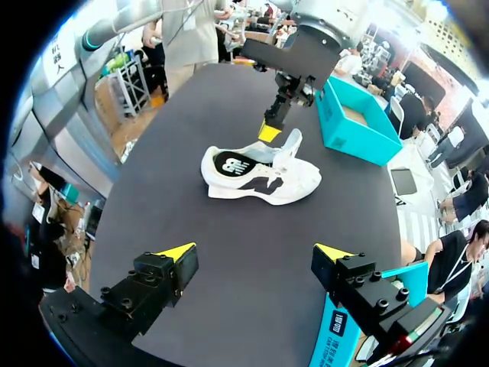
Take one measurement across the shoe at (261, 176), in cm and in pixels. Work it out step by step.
Actual span: about 13.7 cm
Edges: (254, 143), (267, 201)
Apparent span = sqrt((267 - 254)^2 + (201 - 143)^2) = 59 px
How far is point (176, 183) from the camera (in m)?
0.385
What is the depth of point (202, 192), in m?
0.382
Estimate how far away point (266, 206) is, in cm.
38.6
